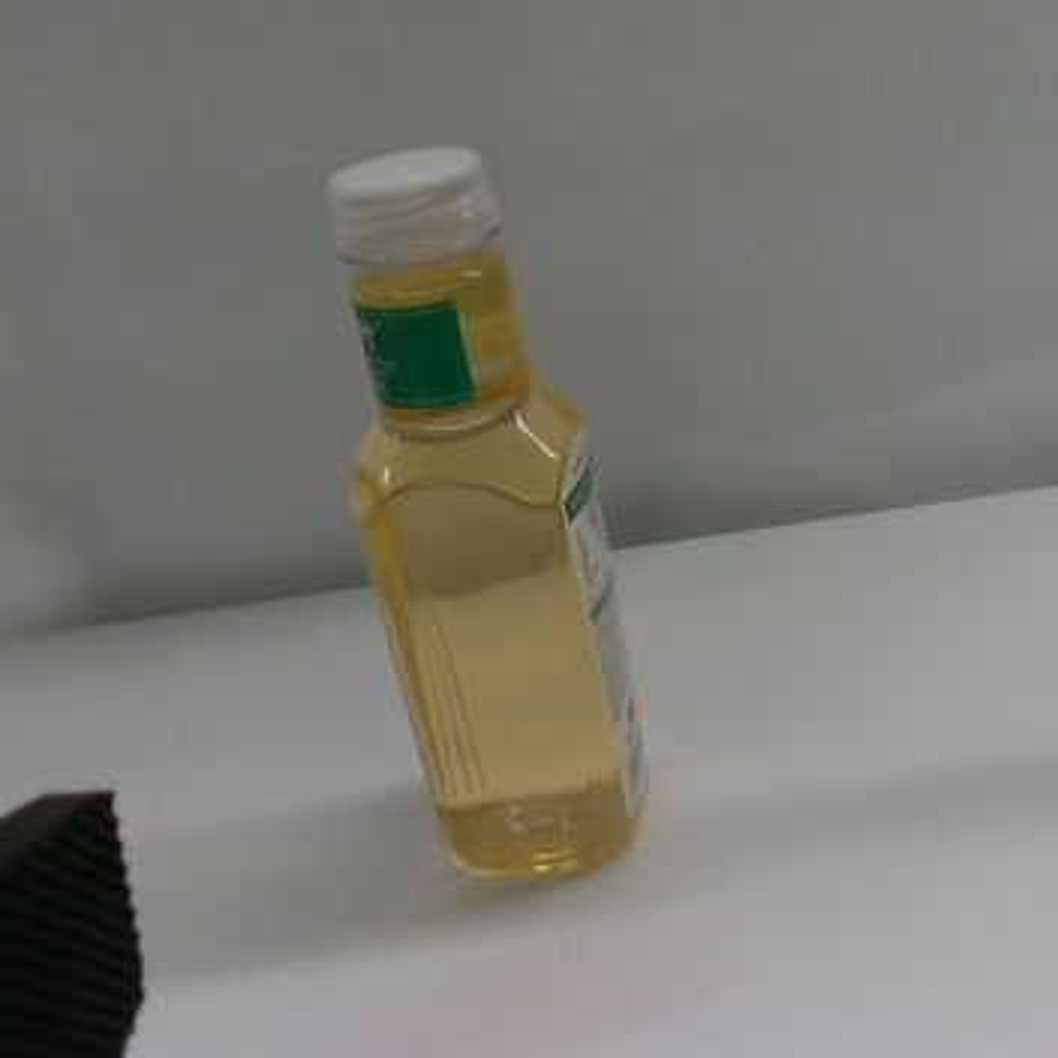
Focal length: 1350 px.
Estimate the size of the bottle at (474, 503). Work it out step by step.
Physical span ≈ 20.3 cm
Opposite edges: (409, 155), (545, 873)
Span in pixels = sqrt((545 - 409)^2 + (873 - 155)^2) = 731 px
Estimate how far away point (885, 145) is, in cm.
54.1
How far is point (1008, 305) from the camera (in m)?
0.577
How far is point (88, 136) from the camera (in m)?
0.511
